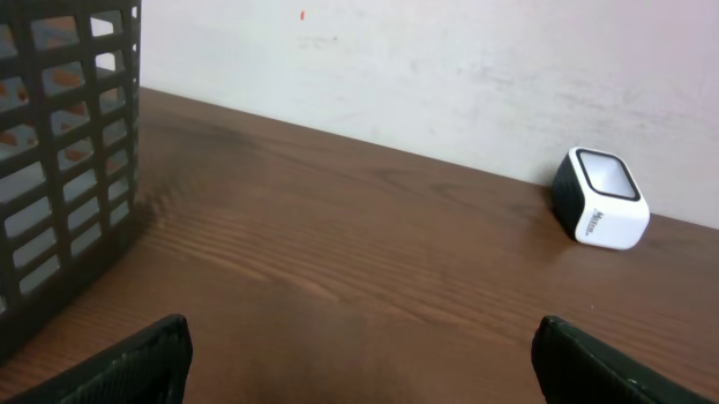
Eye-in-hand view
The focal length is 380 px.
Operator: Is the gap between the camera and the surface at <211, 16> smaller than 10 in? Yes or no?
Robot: no
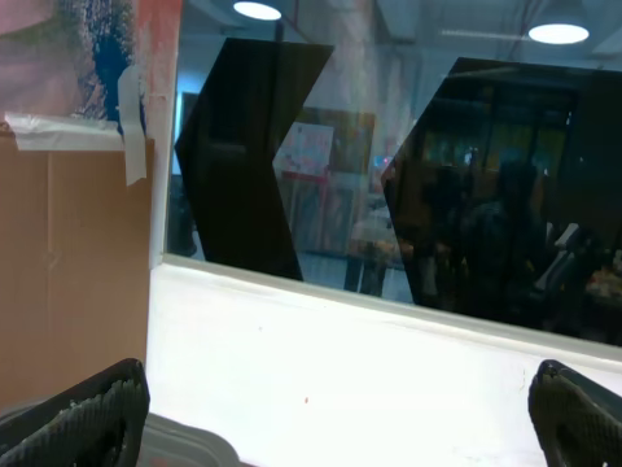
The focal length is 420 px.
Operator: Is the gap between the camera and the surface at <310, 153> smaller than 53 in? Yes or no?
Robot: yes
